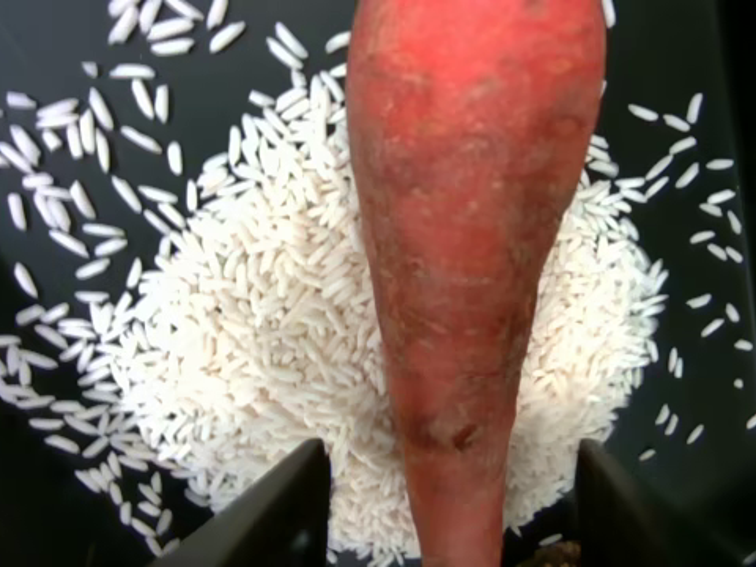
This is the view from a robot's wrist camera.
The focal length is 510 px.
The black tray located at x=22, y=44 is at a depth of eight centimetres.
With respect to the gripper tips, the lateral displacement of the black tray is seven centimetres to the left.
